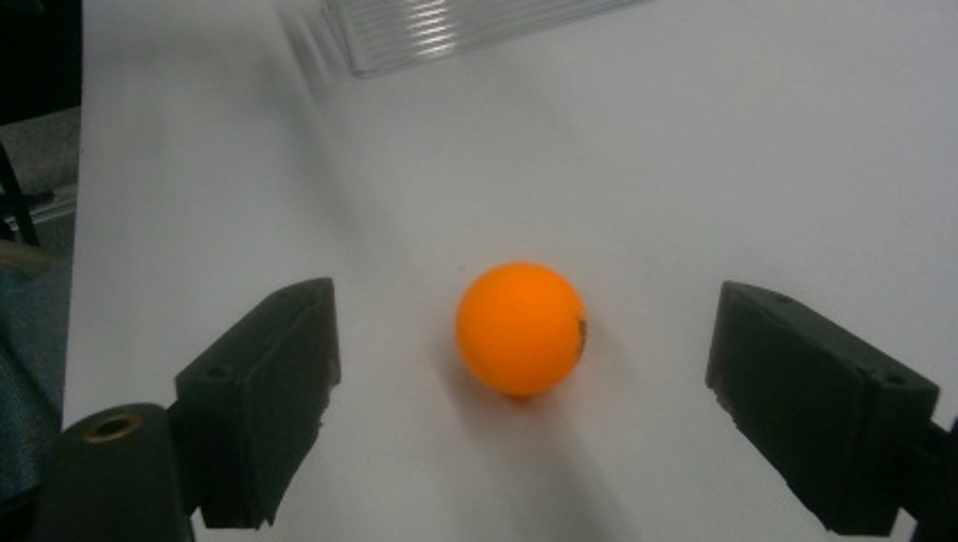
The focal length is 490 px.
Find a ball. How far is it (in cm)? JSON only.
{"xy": [520, 328], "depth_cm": 13.7}
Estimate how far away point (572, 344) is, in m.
0.14
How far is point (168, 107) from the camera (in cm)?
26.1
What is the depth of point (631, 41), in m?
0.28
